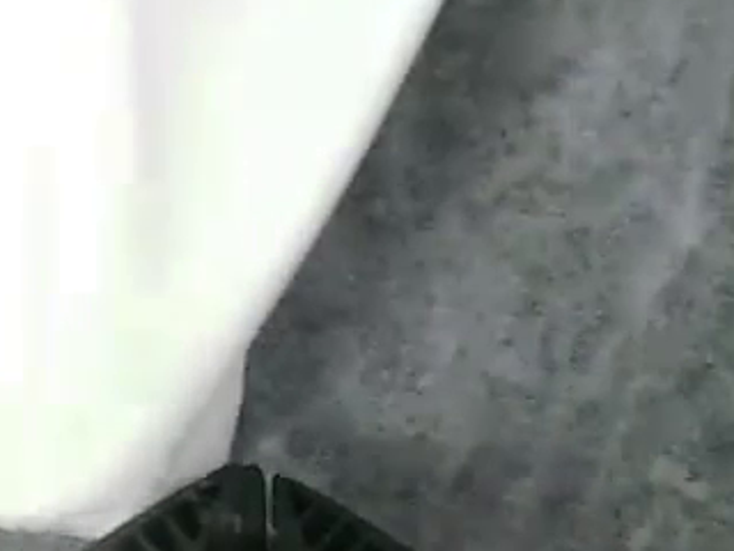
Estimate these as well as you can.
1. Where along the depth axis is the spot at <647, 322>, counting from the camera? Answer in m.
0.140 m
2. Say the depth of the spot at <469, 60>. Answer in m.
0.146 m
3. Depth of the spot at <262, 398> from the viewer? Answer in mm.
141 mm
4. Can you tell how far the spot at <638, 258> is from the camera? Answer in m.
0.142 m
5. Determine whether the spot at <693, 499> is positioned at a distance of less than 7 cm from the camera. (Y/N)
N
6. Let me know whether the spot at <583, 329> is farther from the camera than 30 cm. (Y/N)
N
